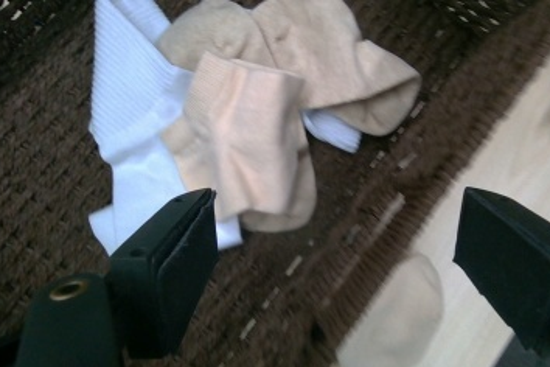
Q1. width of the beige cotton sock at pixel x=236, y=139 more than 23 centimeters? Answer yes or no.
A1. No

Q2. Considering only the vertical axis of the image, is the beige cotton sock at pixel x=236, y=139 down or up from the white sock at pixel x=140, y=83?
A2. down

Q3. Seen from the wrist camera, is moving the white sock at pixel x=140, y=83 toward the beige cotton sock at pixel x=236, y=139 a move to the right or to the left?
A3. right

